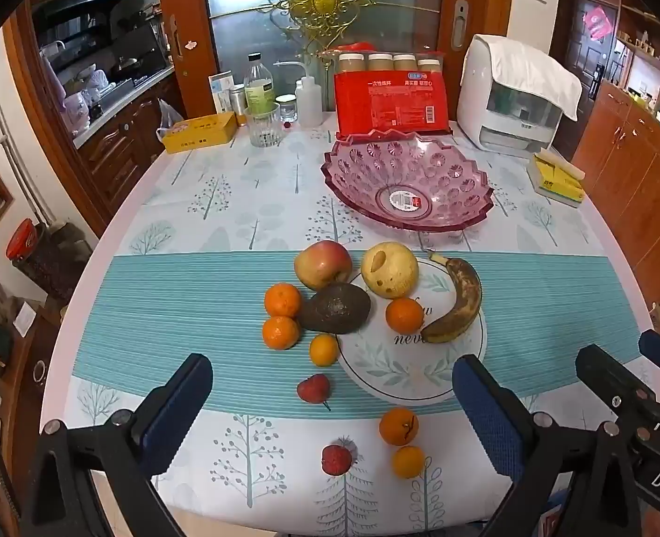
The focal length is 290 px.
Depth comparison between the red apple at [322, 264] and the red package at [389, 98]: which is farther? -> The red package
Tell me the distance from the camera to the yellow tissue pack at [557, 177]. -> 18.4 in
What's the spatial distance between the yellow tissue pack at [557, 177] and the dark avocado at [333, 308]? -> 22.9 in
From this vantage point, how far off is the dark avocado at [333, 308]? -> 12.2 in
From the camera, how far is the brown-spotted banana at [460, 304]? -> 12.9 in
